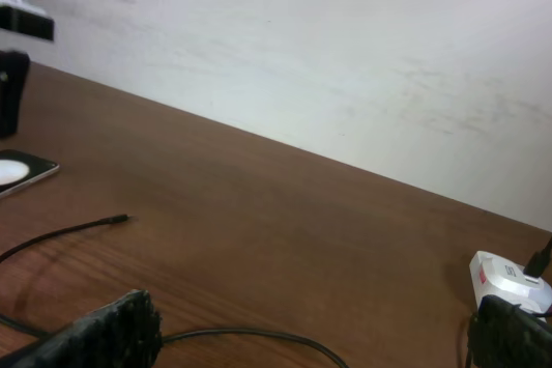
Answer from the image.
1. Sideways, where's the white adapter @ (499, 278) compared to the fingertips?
Looks like 18 centimeters to the right.
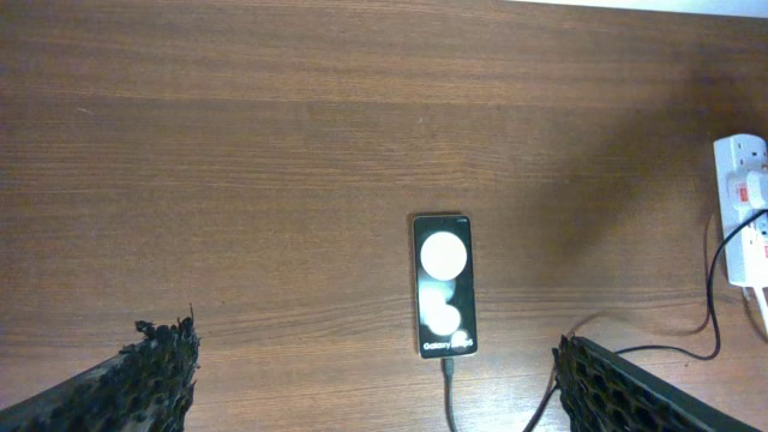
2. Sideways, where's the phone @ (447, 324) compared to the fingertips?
Looks like 7 centimeters to the right.
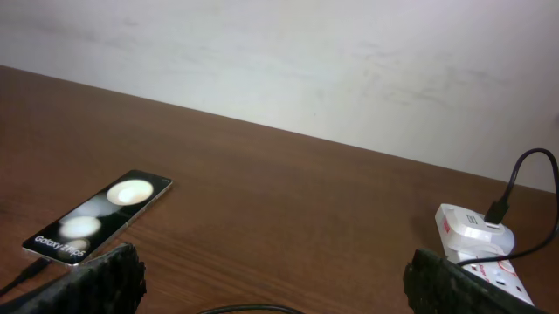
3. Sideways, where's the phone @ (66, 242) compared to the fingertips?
Looks like 22 centimeters to the left.
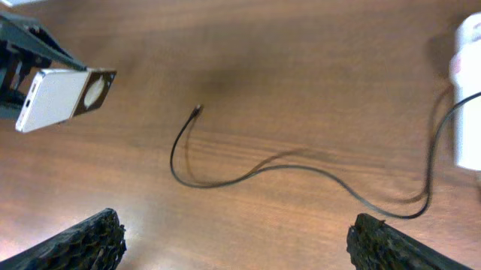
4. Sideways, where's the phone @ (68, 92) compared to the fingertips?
Looks like 20 centimeters to the left.
